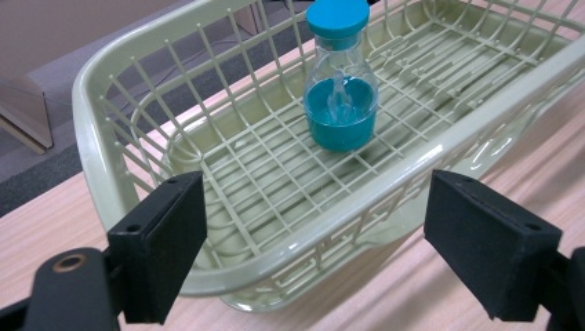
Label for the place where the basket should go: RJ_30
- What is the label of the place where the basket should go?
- The basket should go to the place labelled RJ_30.
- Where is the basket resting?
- The basket is on a light wooden surface.
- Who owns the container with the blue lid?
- The photo can't show that.
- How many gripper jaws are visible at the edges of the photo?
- Two gripper jaws.
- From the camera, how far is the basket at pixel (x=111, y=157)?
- The picture puts the basket at pixel (x=111, y=157) at a depth of 16.3 centimetres.
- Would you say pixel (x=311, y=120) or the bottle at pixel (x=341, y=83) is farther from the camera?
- Of pixel (x=311, y=120) and the bottle at pixel (x=341, y=83), the more remote from the camera is pixel (x=311, y=120).
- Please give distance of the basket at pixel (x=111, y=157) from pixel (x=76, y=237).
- The basket at pixel (x=111, y=157) and pixel (x=76, y=237) are 21.5 centimetres apart.
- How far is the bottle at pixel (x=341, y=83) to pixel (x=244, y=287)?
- A string stretched from the bottle at pixel (x=341, y=83) to pixel (x=244, y=287) would measure 16.9 centimetres.
